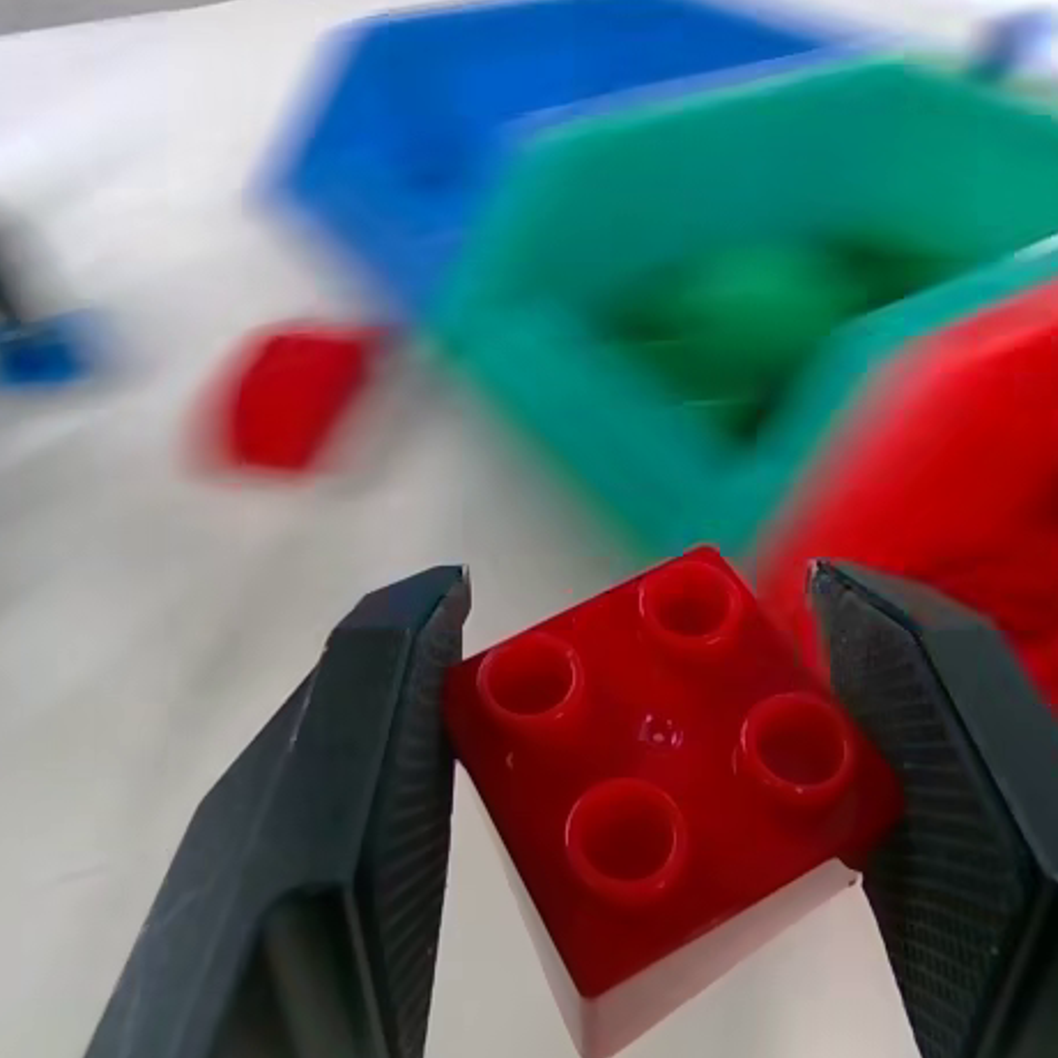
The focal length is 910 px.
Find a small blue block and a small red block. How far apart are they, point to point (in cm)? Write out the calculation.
Small blue block: pixel (33, 350), depth ≈ 27.5 cm
Small red block: pixel (665, 773), depth ≈ 7.9 cm
Offset across the image ≈ 19.2 cm
Depth offset = 27.5 - 7.9 = 19.6 cm
Total distance = √(offset across the image² + depth offset²) = √(19.2² + 19.6²) = 27.4 cm
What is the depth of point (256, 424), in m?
0.26
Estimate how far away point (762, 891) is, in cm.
7.2
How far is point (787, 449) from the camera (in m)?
0.17
